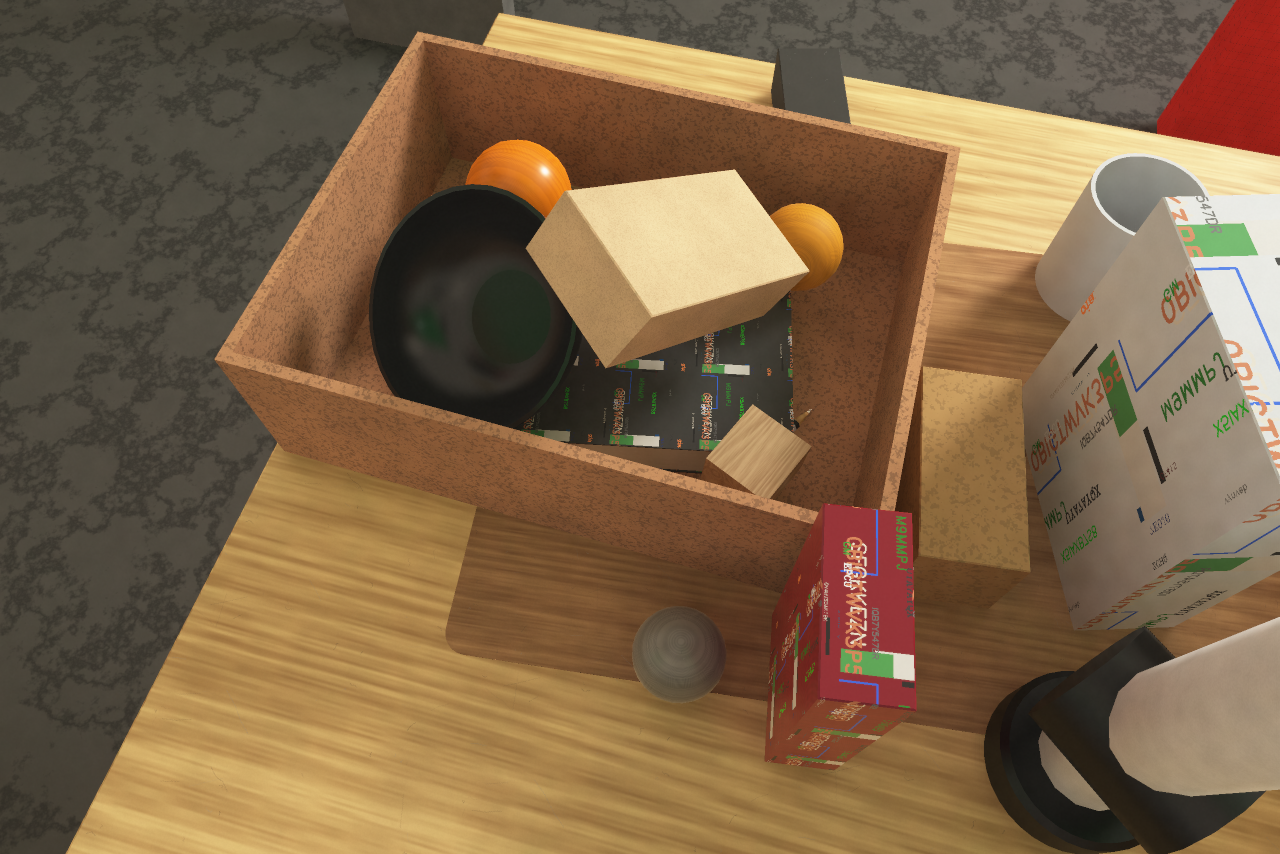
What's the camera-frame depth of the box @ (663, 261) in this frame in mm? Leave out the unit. 495
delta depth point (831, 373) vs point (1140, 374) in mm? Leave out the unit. 171
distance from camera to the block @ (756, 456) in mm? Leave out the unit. 559
